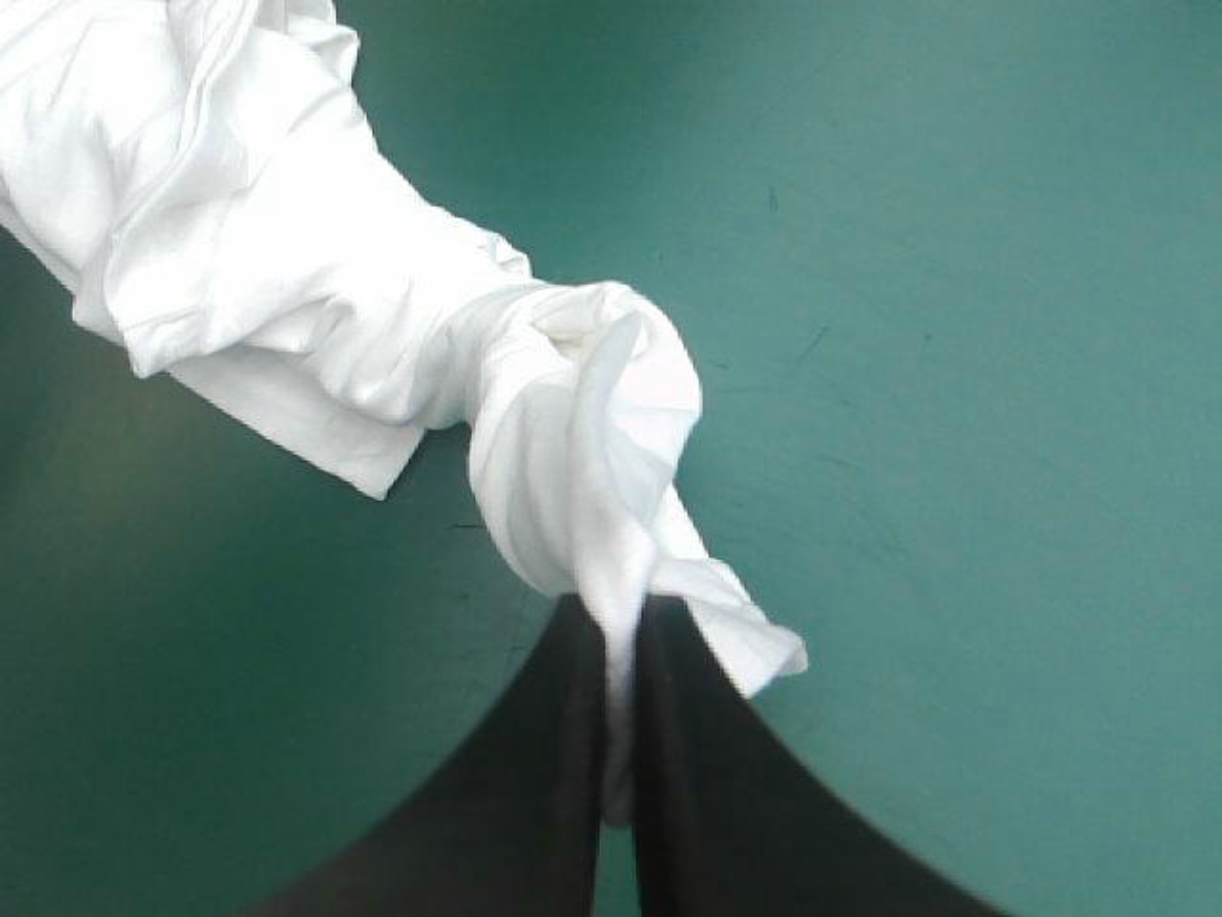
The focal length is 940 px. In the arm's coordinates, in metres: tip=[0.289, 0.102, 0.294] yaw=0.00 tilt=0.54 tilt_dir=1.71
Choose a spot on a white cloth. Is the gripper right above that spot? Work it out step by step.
White cloth: at (197, 176)
Where the gripper would land: (659, 611)
Error right in the picture ≈ -0.116 m
Error up in the picture ≈ 0.109 m
Picture right, in the arm's axes = (cos(yaw), sin(yaw)) = (cos(0.00), sin(0.00)) = (1.000, 0.000)
Picture up, in the arm's axes = (-sin(yaw), cos(yaw)) = (0.000, 1.000)
Move = error right × picture right + error up × picture up = -0.116 × (1.000, 0.000) + 0.109 × (0.000, 1.000) = (-0.116, 0.109) m
Goal = tip + move = (0.289, 0.102) + (-0.116, 0.109) = (0.173, 0.211) m
Distance to move = √((-0.116)² + 0.109²) = 0.159 m
Lined up (within 0.02 m)? 0.159 ≥ 0.02, so no
